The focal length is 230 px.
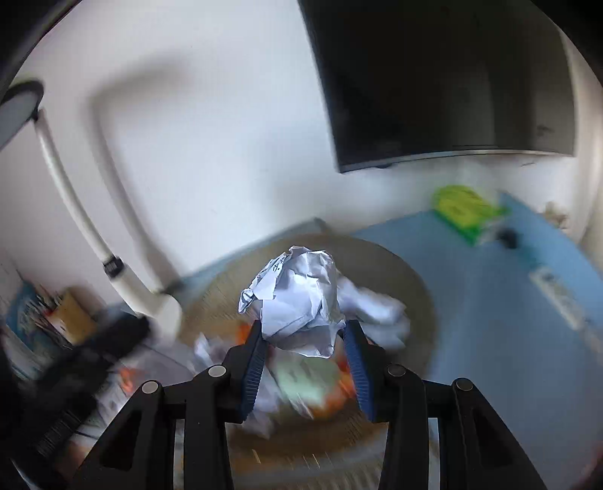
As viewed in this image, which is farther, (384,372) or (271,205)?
(271,205)

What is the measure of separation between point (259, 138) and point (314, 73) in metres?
0.130

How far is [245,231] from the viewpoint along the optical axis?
382mm

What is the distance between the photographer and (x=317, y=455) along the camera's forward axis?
0.161m

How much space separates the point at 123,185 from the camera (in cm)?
27.1

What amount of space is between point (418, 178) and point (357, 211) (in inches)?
5.68

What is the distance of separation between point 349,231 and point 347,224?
1.6 centimetres

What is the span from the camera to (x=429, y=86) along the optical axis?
0.640 feet

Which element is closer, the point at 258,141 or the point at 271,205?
the point at 258,141

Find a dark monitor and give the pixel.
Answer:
[445,83]

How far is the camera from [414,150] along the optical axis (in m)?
0.246

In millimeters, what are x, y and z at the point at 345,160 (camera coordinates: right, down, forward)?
(47, -123, 245)

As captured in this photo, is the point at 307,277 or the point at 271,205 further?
the point at 271,205

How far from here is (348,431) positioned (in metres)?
0.173

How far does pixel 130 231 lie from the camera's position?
1.046 ft

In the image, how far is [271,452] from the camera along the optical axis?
16.9 cm

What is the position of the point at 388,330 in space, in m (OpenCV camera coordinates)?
(0.072, 0.053, 0.183)

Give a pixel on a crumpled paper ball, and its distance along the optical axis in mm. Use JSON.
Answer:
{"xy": [298, 298], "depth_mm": 110}

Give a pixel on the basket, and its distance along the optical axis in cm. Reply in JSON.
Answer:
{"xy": [407, 279], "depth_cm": 22.0}

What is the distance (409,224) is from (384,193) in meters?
0.072

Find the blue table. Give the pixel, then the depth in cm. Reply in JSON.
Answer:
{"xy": [490, 302], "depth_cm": 22.9}
